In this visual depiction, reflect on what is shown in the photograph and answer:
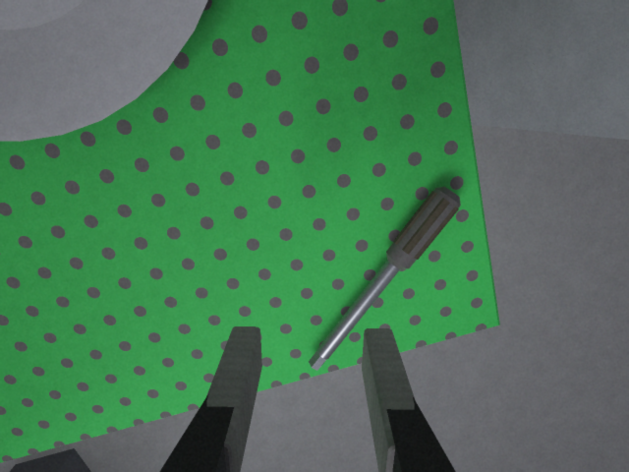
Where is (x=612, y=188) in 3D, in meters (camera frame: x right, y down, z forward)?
(0.887, -0.142, 1.065)

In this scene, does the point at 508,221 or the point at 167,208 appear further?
the point at 508,221

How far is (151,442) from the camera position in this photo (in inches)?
52.02

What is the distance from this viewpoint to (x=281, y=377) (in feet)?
0.748

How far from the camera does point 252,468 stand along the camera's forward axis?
138.6 cm

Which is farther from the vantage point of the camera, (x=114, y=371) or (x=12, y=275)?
(x=114, y=371)

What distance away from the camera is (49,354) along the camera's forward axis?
215 mm

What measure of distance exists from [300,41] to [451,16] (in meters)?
0.070

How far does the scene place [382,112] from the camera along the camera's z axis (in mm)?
177

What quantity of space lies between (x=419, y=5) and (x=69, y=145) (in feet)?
0.585

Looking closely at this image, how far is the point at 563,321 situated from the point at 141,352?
1.398 metres

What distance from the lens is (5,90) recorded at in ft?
0.505

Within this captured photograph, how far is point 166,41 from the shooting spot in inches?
5.72

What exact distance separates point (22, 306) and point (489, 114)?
35.37 inches

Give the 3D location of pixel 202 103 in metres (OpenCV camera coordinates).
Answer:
(-0.054, -0.063, 0.172)

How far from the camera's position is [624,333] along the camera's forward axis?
1.246m

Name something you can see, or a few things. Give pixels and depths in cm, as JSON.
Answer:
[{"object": "screwdriver", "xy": [397, 260], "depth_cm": 18.7}]
